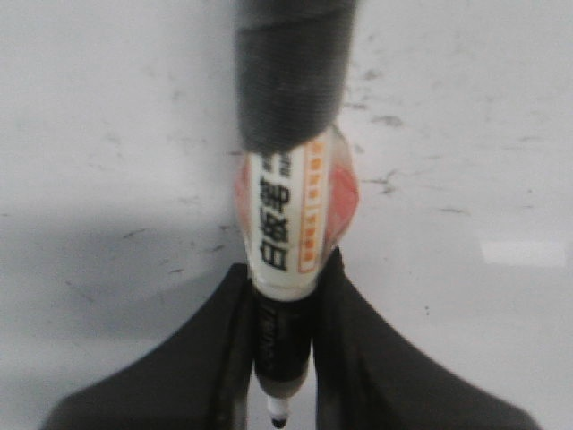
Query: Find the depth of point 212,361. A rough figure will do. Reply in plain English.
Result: I'd estimate 7 centimetres.
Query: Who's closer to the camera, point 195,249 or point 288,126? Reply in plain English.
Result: Should be point 288,126.
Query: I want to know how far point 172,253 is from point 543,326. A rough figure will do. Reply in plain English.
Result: Around 11 centimetres, point to point.
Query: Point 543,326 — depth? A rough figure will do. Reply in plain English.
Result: 13 centimetres, roughly.
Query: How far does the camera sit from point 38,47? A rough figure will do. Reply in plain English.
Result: Around 10 centimetres.
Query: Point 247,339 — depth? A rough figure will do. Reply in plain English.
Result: 10 centimetres or so.
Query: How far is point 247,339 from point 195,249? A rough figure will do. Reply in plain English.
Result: ~4 centimetres
